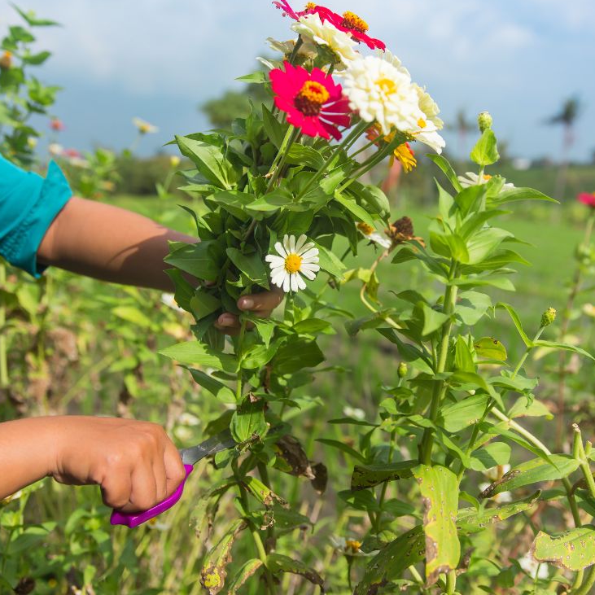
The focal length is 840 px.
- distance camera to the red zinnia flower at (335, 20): 66 cm
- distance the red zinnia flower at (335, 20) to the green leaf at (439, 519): 40 cm
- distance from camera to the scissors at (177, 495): 70 cm
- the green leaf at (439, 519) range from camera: 66 cm
